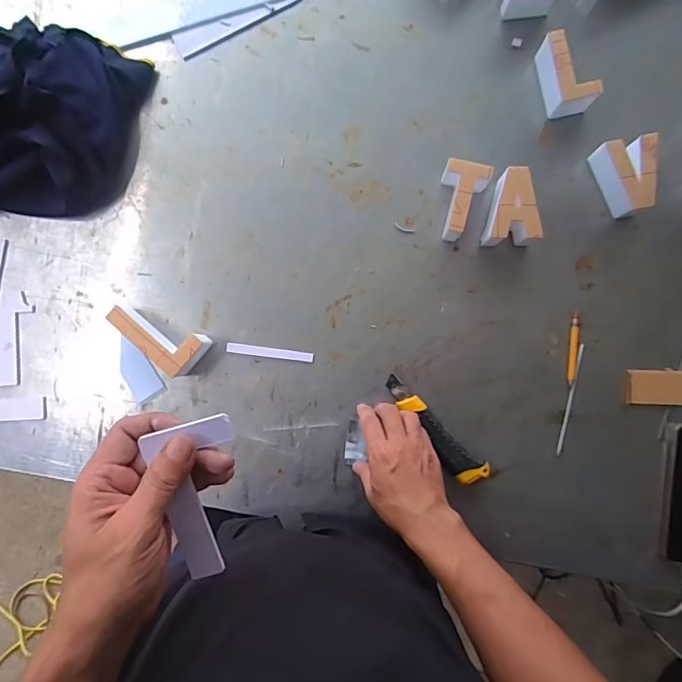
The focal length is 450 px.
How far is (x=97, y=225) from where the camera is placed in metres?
0.590

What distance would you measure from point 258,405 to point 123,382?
6.85 inches

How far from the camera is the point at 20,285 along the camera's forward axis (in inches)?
23.29

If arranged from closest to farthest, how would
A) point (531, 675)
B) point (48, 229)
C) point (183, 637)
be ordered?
point (183, 637) < point (531, 675) < point (48, 229)

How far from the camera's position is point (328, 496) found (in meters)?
0.564

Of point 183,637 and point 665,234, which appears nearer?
point 183,637

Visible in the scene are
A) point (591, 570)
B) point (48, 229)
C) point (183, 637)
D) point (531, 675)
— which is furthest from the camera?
point (48, 229)

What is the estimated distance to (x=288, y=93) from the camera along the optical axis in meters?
0.588

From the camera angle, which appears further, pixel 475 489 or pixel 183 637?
pixel 475 489

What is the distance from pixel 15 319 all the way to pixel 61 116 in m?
0.260

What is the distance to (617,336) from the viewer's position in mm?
561

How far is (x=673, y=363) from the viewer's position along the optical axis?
558 millimetres

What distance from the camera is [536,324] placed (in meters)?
0.563

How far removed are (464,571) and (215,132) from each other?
580 mm

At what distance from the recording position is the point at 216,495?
57.1 cm

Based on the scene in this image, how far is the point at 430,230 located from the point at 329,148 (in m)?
0.165

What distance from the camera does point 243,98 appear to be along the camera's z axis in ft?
1.938

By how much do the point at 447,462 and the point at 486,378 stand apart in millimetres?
114

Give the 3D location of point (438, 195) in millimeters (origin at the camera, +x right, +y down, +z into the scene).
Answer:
(123, -185, 576)

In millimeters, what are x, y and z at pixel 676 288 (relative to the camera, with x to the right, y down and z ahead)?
(412, -65, 558)

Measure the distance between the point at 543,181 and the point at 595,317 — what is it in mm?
181

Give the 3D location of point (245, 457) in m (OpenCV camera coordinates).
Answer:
(-0.120, 0.146, 0.572)

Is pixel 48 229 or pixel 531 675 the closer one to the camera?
pixel 531 675
